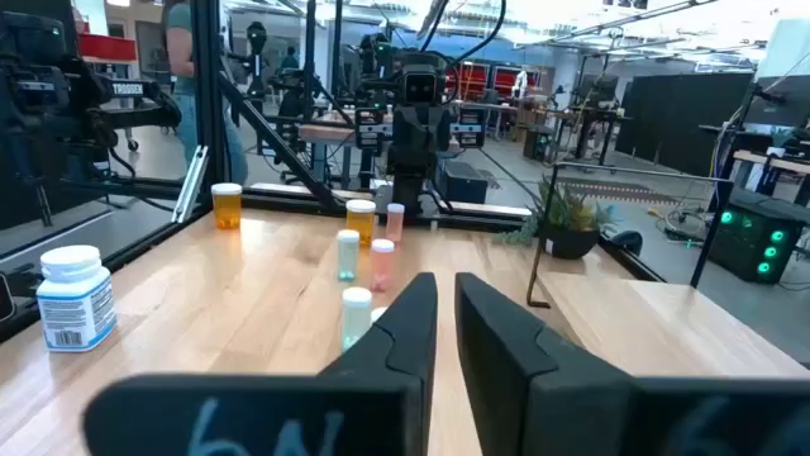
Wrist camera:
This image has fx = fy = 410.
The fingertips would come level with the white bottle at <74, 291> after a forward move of 20.0 cm.
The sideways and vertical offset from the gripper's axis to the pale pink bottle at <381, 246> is 4.0 cm left and 14.1 cm down.
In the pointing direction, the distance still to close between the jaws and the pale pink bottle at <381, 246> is 35.8 cm.
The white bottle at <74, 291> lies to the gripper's left.
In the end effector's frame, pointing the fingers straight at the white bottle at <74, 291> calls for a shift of 28.6 cm left and 11.4 cm down.
